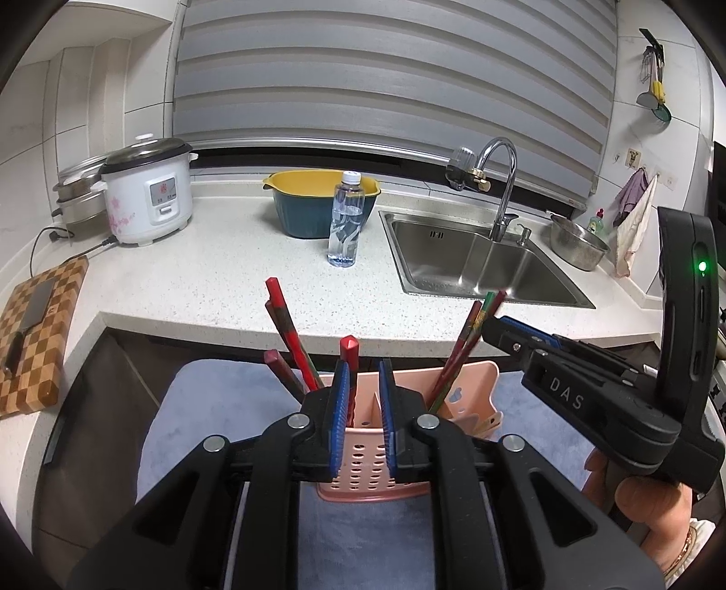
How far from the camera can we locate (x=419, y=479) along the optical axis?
61mm

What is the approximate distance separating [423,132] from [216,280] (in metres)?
0.738

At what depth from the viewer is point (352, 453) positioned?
191 mm

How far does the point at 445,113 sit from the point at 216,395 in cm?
94.2

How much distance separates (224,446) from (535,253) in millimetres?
994

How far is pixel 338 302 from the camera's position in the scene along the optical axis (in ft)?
1.463

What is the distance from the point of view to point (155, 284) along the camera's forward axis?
0.409m

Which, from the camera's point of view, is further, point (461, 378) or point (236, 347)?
point (236, 347)

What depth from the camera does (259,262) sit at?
50.9 centimetres

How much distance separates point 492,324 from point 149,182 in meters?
0.650

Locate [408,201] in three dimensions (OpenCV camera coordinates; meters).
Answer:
(0.144, -0.297, 0.853)

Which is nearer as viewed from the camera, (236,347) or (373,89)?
(236,347)

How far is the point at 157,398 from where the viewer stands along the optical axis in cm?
51.3

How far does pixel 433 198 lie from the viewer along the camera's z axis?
2.800ft

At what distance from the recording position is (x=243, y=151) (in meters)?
0.787

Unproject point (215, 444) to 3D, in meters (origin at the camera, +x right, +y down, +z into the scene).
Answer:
(-0.040, 0.040, 0.060)

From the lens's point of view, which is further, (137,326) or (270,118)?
(270,118)

